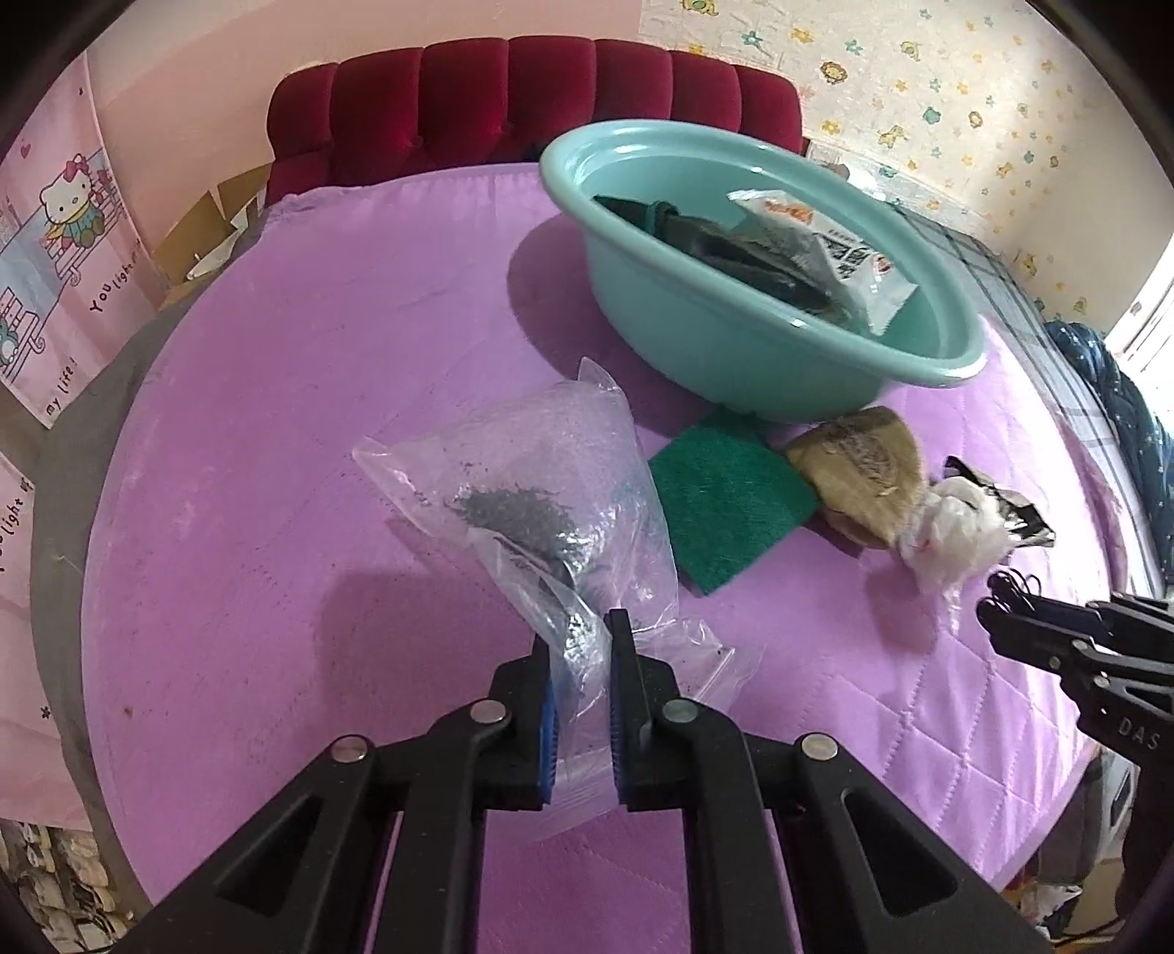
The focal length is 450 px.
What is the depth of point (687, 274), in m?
0.13
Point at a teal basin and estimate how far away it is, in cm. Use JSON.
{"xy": [723, 339], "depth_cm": 16.6}
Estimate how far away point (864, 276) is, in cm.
20.9
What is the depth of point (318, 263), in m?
0.25
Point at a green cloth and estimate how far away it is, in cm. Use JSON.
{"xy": [731, 498], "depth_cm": 18.6}
